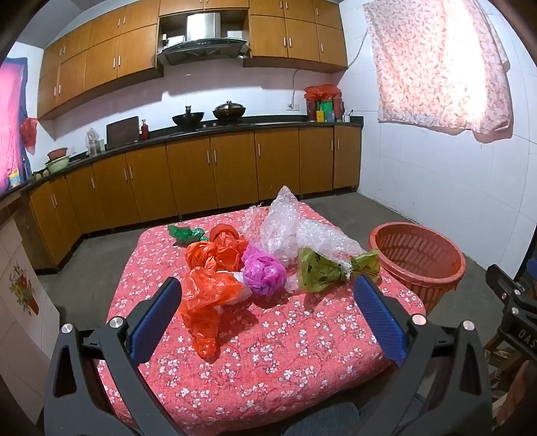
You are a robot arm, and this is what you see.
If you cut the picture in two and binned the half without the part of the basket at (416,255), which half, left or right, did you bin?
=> Left.
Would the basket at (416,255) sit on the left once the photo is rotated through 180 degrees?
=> Yes.
